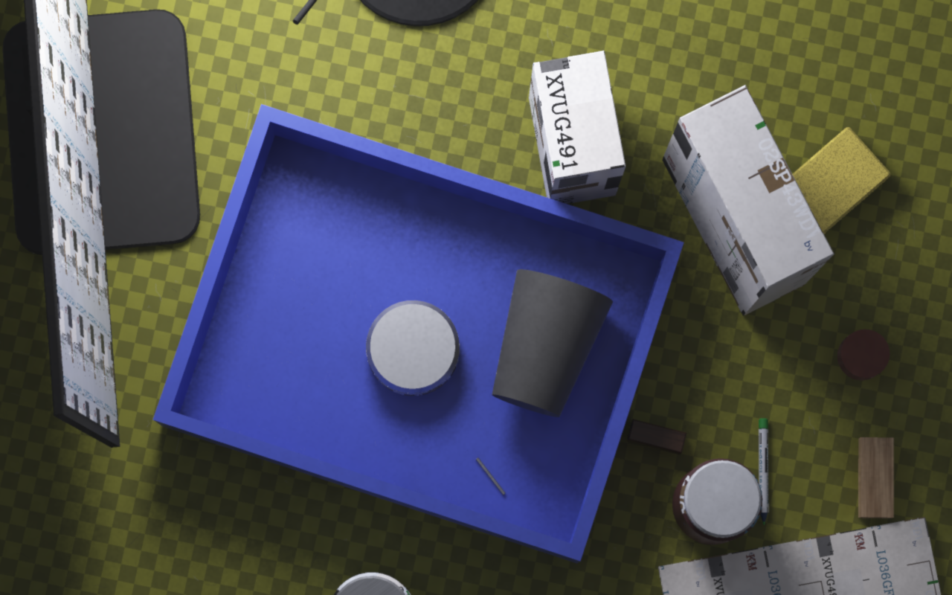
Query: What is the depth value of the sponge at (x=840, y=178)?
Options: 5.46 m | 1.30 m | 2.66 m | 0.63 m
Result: 2.66 m
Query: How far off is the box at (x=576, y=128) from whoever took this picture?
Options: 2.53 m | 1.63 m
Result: 2.53 m
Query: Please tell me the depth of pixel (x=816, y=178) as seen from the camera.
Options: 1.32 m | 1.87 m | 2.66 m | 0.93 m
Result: 2.66 m
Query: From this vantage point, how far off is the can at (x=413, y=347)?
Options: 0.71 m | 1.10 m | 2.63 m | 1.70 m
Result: 2.63 m
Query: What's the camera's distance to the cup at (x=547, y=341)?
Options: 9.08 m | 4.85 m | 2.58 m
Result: 2.58 m
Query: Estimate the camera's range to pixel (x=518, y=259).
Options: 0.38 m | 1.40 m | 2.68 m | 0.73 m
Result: 2.68 m
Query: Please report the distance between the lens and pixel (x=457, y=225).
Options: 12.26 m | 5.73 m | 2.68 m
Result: 2.68 m
